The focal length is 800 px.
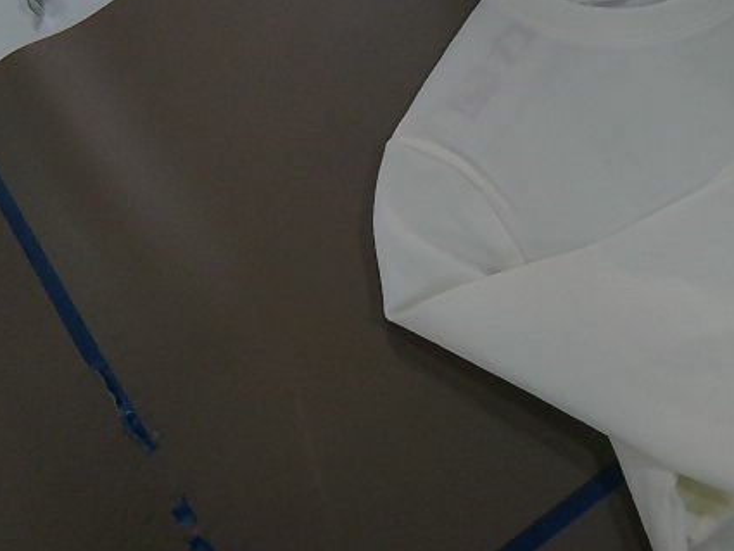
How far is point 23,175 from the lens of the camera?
0.480 m

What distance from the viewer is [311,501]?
1.325 feet

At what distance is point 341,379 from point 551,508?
120 millimetres

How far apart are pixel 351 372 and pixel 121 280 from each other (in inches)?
5.56

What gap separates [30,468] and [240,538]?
0.398ft

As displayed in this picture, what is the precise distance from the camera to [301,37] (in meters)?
0.477

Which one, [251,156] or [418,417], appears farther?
[251,156]

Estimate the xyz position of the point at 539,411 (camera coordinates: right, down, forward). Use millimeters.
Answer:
(85, 67, 399)

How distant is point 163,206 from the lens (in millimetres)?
460

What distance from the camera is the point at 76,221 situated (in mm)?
466

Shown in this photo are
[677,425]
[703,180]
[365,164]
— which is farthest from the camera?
[365,164]

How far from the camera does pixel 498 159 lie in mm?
435

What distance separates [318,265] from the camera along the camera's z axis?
437 millimetres

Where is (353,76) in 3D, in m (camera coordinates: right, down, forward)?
(-0.008, -0.116, 0.464)

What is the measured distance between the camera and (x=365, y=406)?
412mm

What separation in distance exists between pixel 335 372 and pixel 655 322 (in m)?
0.162

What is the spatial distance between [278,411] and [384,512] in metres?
0.073

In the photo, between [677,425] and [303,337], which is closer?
[677,425]

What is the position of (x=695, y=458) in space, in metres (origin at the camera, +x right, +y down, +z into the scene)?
(0.152, 0.085, 0.376)

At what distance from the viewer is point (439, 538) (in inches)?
15.34

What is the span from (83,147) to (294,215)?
140mm

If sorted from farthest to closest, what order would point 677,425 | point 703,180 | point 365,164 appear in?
point 365,164 → point 703,180 → point 677,425
